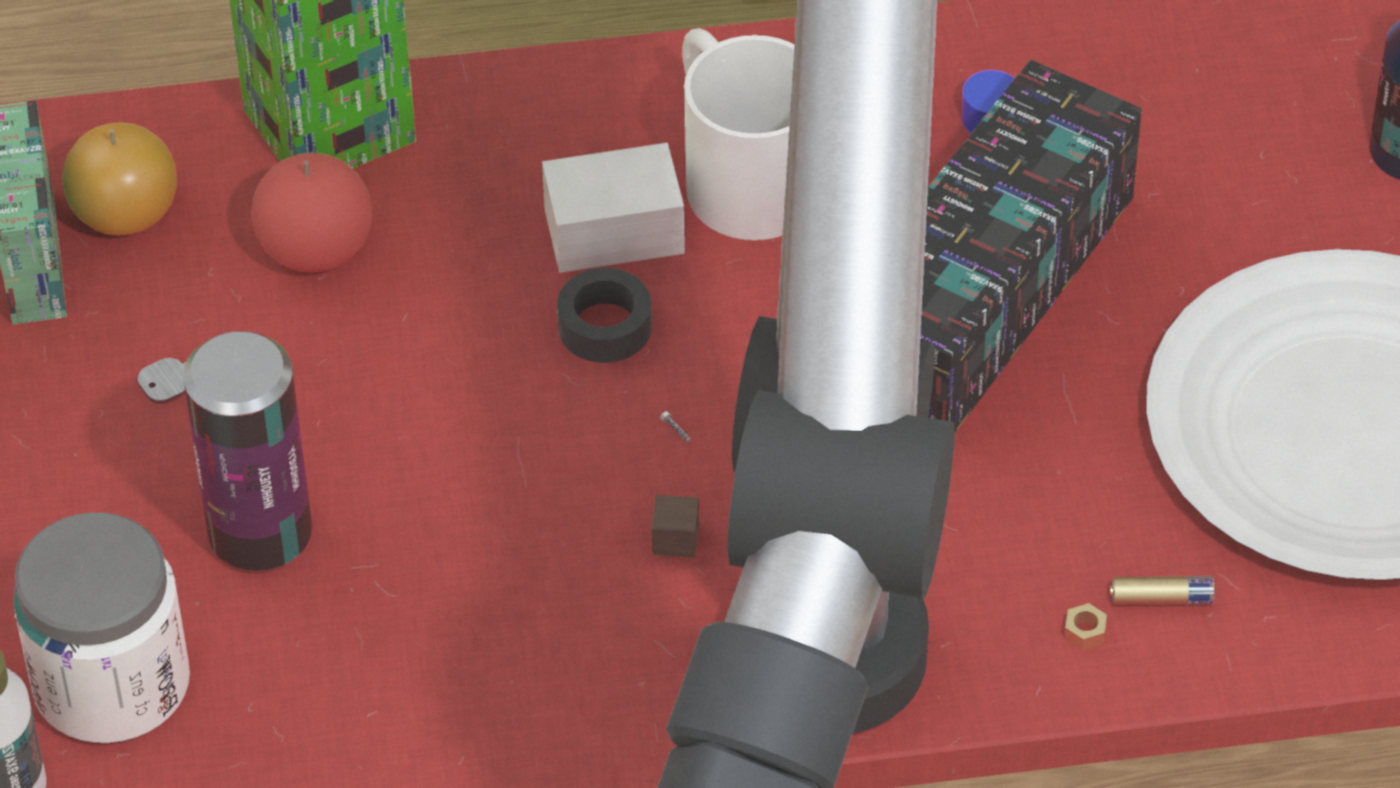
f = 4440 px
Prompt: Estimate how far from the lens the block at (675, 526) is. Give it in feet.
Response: 7.3

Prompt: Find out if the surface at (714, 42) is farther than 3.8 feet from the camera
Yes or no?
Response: Yes.

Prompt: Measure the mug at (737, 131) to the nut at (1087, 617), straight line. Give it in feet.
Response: 1.2

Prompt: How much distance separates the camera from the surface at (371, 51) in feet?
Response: 7.7

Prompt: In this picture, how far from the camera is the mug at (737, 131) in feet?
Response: 7.9

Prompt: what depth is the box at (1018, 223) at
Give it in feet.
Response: 7.5

